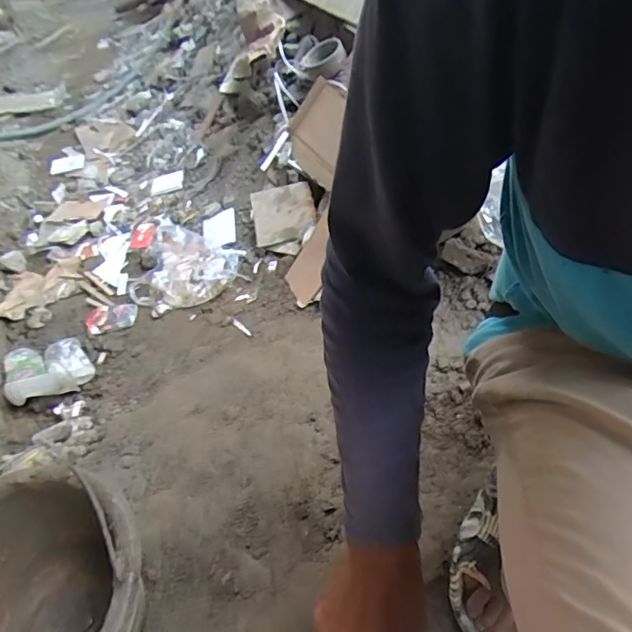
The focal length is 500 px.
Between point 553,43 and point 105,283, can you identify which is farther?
point 105,283

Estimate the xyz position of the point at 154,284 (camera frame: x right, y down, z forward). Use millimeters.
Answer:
(-374, -73, 1186)

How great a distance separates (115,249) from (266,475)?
87.2cm

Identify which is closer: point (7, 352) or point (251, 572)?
point (251, 572)

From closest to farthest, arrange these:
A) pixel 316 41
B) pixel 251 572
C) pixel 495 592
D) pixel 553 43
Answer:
1. pixel 553 43
2. pixel 495 592
3. pixel 251 572
4. pixel 316 41

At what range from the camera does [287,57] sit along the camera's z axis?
4.083 feet

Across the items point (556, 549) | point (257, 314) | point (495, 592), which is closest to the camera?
point (556, 549)

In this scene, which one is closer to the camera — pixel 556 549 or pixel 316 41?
pixel 556 549

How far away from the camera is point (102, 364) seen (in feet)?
3.529

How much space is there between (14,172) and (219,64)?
0.733 metres

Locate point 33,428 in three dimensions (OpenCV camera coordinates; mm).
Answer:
(-534, 213, 966)

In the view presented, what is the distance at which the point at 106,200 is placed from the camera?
1.513 metres

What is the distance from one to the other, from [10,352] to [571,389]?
1112mm

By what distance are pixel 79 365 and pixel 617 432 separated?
1.025m

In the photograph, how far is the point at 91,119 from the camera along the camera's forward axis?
186.7 centimetres

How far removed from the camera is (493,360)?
407 millimetres

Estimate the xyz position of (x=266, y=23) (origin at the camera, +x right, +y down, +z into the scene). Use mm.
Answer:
(-123, -739, 1299)

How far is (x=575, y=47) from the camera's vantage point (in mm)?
190

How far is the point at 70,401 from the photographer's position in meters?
0.989

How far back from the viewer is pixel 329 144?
3.692 ft

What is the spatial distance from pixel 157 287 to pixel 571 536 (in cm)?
108.6

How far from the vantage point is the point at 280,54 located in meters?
1.231

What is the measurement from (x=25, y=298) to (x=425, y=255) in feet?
3.768
